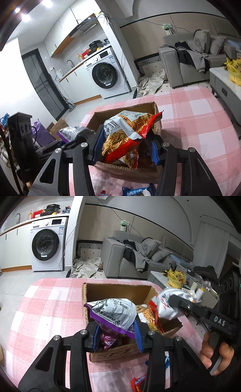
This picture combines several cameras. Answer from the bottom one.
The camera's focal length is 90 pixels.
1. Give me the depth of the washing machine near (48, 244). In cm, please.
116 cm
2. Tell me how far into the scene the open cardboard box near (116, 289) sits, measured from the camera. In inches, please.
12 in
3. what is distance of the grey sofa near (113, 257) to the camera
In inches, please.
57 in
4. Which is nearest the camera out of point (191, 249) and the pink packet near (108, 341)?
The pink packet near (108, 341)
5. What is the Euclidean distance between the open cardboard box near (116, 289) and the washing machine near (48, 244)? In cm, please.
172 cm
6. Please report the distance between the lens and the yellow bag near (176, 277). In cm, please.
104 cm
